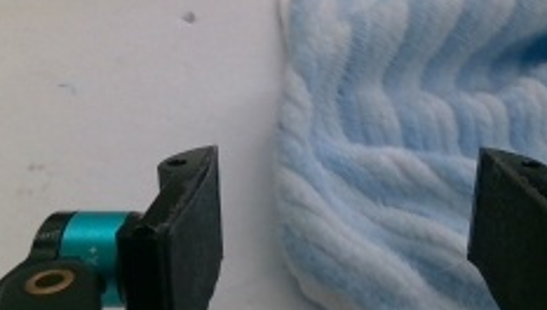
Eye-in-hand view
Prompt: Which would the camera see as farther away: the surface at (15,137) or the surface at (543,233)? Use a full sentence.
Response: Checking the surface at (15,137) against the surface at (543,233), the farther from the camera turns out to be the surface at (15,137).

Prompt: Please report the distance between the lens and the surface at (252,106). Round it. Use a full sentence.
Response: Relative to the camera, the surface at (252,106) sits at a depth of 18 centimetres.

Prompt: What's the depth of the surface at (127,123) in this frame? Round it. Use a full sentence.
Response: The camera sees the surface at (127,123) at a depth of 17 centimetres.

